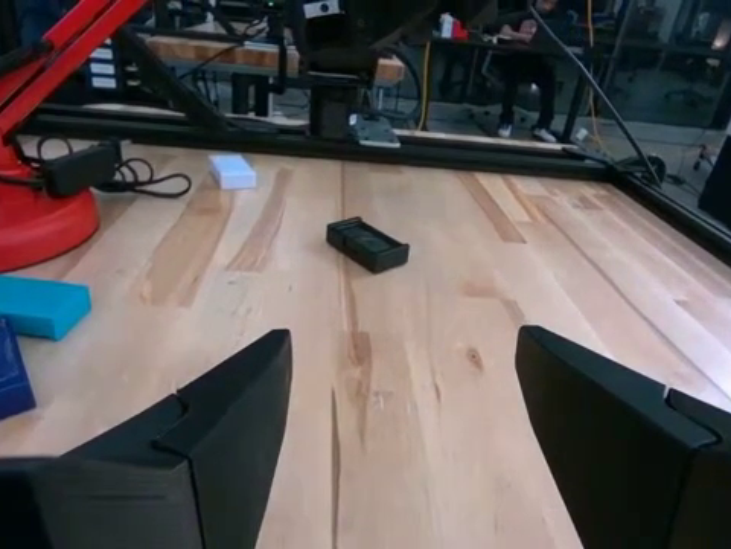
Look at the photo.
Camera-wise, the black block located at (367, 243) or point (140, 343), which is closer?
point (140, 343)
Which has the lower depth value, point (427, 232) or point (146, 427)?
point (146, 427)
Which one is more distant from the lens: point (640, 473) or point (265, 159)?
point (265, 159)
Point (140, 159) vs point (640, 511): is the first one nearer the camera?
no
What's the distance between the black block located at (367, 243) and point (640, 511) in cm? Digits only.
32.2
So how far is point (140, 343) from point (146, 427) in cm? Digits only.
23.1
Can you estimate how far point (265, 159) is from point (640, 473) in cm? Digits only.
55.5
